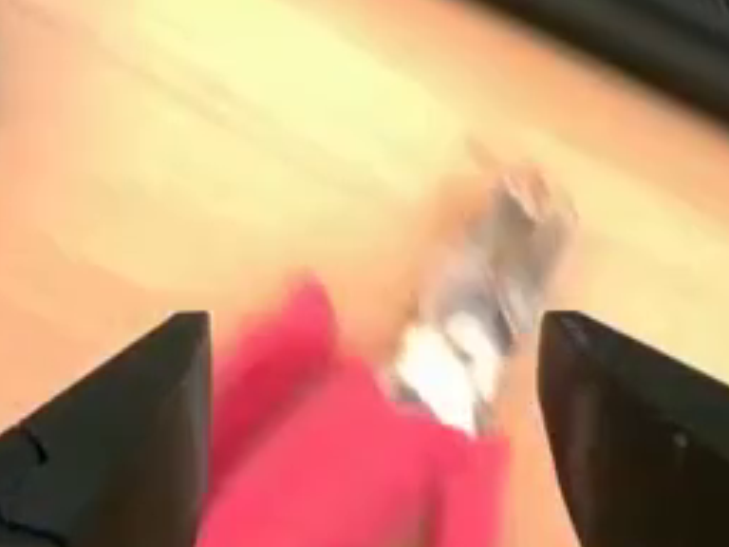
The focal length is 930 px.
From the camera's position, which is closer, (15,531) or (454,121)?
(15,531)

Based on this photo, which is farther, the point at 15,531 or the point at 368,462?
the point at 368,462

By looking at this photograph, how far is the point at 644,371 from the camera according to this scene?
90 millimetres

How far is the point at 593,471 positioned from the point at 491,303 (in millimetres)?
129

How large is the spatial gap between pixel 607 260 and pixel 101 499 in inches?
7.17

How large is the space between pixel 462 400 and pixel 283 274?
5.0cm

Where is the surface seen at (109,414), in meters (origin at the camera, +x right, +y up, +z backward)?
(-0.021, -0.012, -0.076)

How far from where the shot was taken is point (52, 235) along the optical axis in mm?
213

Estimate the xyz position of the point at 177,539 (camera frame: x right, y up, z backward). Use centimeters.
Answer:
(-1.8, -2.5, -8.7)

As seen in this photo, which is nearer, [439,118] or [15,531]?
[15,531]

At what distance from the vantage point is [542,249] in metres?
0.23

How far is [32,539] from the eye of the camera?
0.06m

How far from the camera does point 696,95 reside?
24.2 centimetres

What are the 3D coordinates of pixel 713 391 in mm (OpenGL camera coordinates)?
(31, -10, -86)

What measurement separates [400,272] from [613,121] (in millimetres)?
69

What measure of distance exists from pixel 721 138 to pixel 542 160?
48 millimetres

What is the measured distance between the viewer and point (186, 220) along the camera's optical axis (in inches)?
8.56

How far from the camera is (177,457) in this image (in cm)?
8.5

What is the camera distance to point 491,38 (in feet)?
0.79

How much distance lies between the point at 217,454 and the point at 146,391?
12.5 centimetres

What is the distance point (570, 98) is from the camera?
0.24 m
